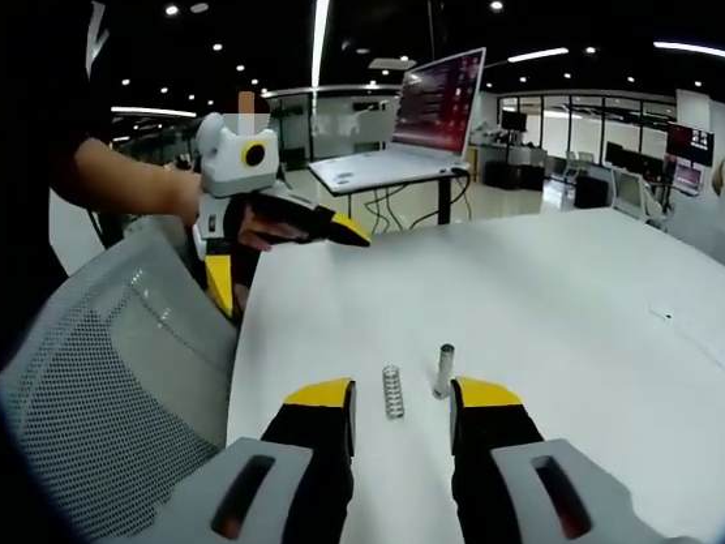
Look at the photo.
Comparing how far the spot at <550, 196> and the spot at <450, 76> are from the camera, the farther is the spot at <550, 196>.
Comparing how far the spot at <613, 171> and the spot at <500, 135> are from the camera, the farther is the spot at <500, 135>.
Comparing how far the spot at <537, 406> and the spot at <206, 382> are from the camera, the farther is the spot at <206, 382>.
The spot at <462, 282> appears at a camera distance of 39.0 cm.
